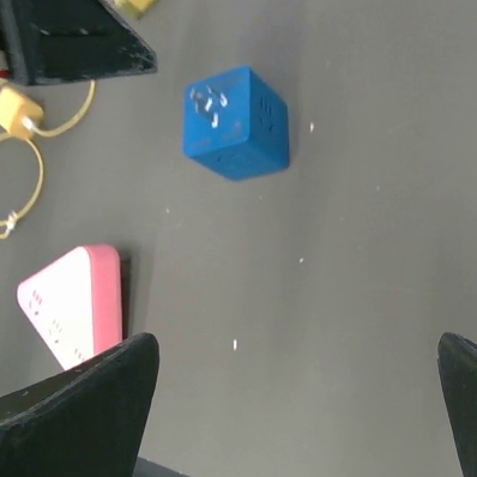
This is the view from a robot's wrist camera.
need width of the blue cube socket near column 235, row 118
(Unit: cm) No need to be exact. about 8 cm
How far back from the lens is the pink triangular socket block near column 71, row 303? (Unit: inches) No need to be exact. about 16 in
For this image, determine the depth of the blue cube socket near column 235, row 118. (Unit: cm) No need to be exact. about 33 cm
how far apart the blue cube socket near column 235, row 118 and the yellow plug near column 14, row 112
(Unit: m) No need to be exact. about 0.33 m
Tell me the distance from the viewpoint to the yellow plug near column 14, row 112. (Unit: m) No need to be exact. about 0.51 m
